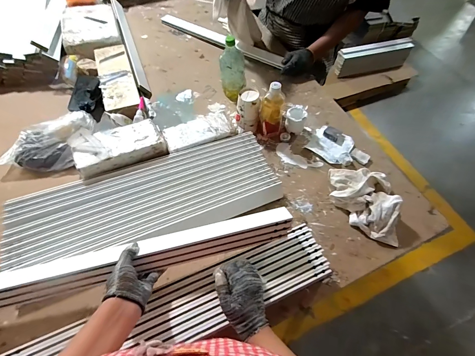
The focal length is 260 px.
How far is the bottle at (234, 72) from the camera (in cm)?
88.1
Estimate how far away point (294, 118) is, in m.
0.813
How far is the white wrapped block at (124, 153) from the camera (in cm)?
71.2
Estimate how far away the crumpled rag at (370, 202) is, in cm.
68.8
